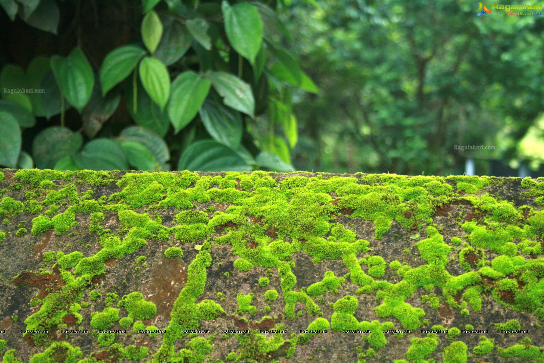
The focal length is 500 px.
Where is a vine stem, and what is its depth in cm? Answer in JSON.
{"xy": [135, 90], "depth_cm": 86.6}
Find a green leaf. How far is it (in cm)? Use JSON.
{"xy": [211, 158], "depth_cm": 82.5}
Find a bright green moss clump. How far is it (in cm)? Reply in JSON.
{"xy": [137, 306], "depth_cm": 48.9}
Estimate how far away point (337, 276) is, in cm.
50.8
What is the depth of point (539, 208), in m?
0.539
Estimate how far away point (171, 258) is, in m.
0.523
